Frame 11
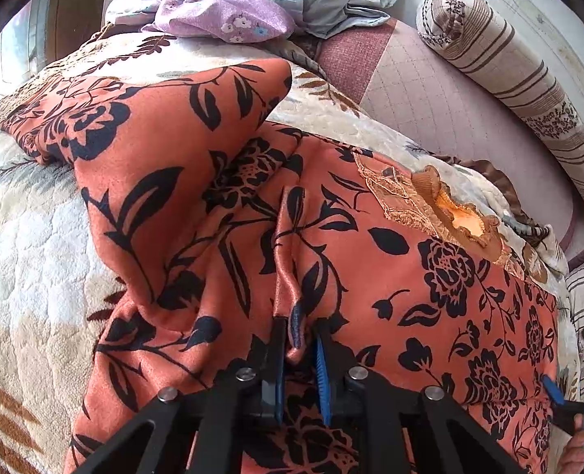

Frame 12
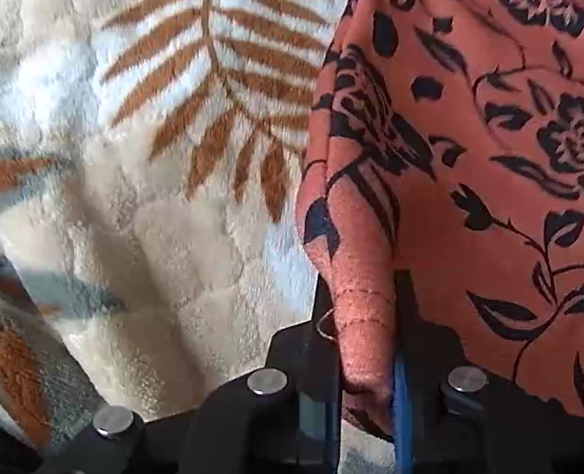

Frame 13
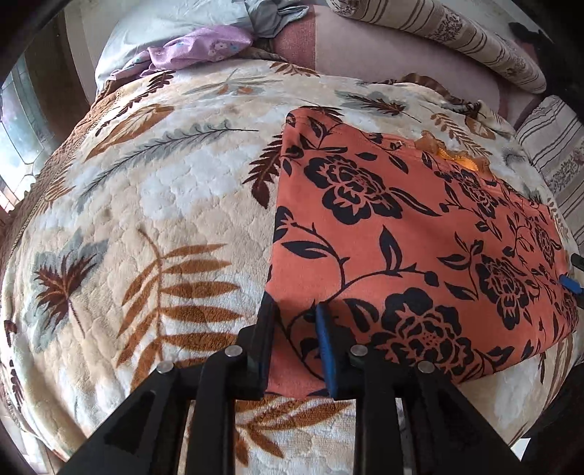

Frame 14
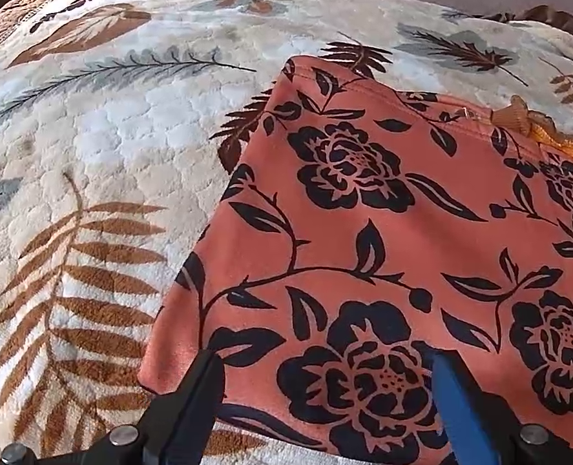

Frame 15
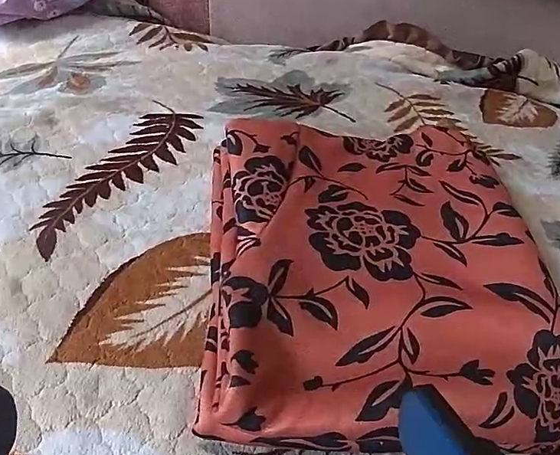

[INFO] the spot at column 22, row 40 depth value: 20.7 inches
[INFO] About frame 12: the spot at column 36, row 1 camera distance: 6.8 inches
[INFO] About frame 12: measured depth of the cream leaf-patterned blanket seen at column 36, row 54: 6.5 inches
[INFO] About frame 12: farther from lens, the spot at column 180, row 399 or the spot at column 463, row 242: the spot at column 463, row 242
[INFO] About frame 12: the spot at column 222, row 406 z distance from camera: 3.0 inches
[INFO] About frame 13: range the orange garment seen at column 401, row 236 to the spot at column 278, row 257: 3.4 inches
